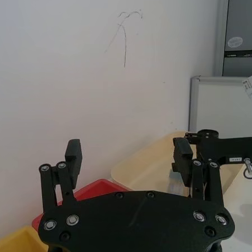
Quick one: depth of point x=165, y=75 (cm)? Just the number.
78.6
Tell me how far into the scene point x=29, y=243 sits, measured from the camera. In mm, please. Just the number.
380
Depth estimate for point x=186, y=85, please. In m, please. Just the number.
0.946
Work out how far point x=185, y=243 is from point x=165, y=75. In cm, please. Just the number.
73.6
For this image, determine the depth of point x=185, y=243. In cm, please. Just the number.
9.7
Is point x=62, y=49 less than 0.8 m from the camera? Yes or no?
yes
